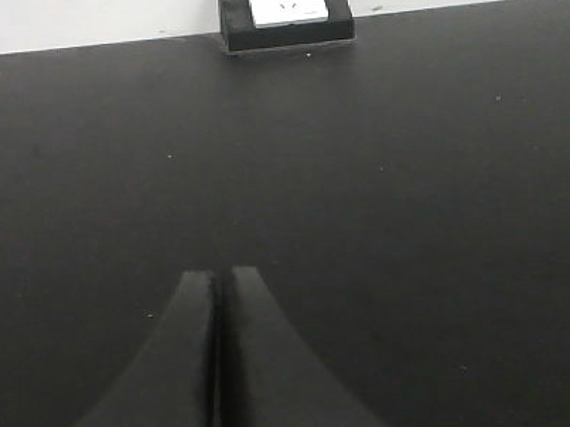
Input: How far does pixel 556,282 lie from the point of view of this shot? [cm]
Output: It's about 40.4 cm away.
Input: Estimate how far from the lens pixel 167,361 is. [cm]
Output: That's 8.7 cm.
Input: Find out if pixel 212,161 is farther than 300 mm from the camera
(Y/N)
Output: Y
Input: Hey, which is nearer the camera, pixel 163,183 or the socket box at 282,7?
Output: Pixel 163,183.
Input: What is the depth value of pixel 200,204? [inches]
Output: Close to 19.1 in.
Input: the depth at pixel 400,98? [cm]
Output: I'd estimate 64.5 cm.
